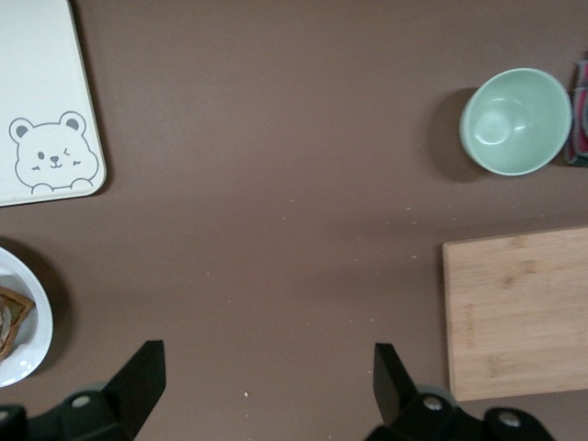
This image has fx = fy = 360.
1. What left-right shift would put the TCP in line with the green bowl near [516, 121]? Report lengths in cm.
Probably 29.0 cm right.
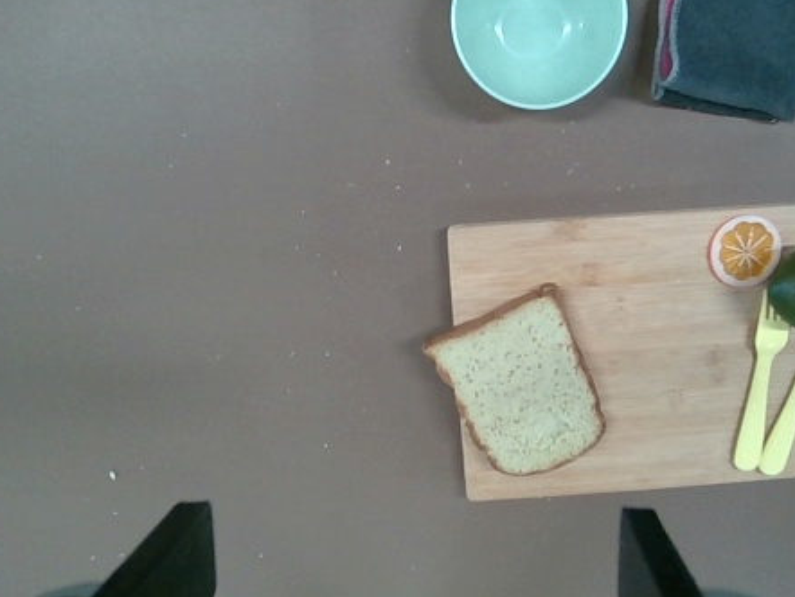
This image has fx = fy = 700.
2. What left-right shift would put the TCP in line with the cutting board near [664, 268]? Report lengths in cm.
Probably 17.0 cm right.
